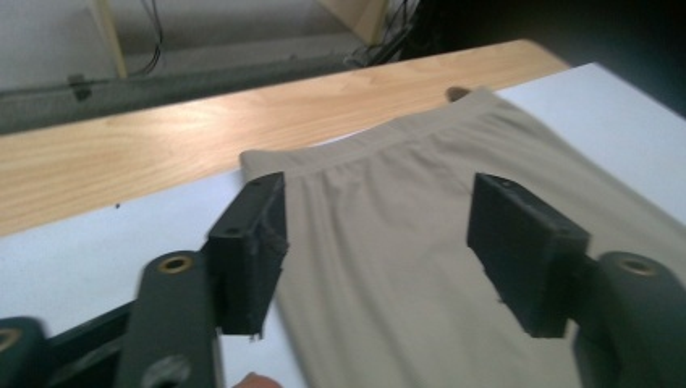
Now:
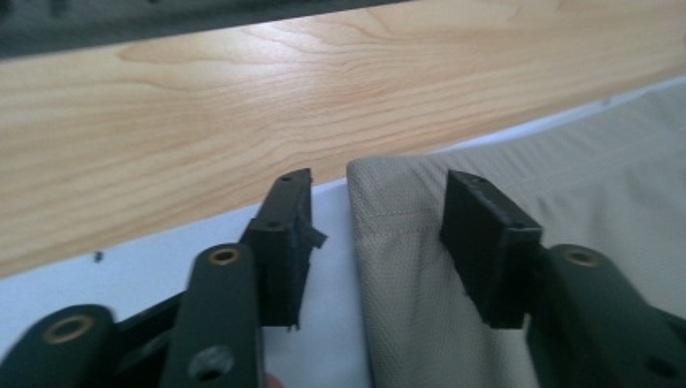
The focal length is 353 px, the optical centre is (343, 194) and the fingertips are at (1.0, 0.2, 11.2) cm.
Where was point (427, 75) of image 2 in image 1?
[290, 122]
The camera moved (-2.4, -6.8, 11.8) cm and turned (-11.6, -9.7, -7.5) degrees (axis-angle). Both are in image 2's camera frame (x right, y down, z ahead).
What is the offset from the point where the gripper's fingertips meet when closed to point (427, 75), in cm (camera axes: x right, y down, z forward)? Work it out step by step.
In image 1: (290, 122)
Lens distortion: small
Without the rotation = (290, 122) rotated by (11.6, 9.7, 7.5) degrees = (364, 41)
Parallax in x = 364 - 427 = -63 px
Pixels from centre = 364 - 343 = 21 px
Depth = (focal length * move right - pixels from centre * move ahead) / parallax = (353 * (-2.4) - 21 * 11.8) / (-63) = (-847.2 - 247.8) / (-63) = -1095 / (-63) = 17.4 cm
Right of the camera = (x - centre x) * depth / focal length = (427 - 343) * 17.4 / 353 = 4.1 cm
Down from the camera = (y - centre y) * depth / focal length = (75 - 194) * 17.4 / 353 = -5.9 cm
From the fingertips = (right, down, depth) - fingertips = (4.1, -5.9, 17.4) - (1.0, 0.2, 11.2) = (3.1, -6.1, 6.2) cm
Between the fingers? no
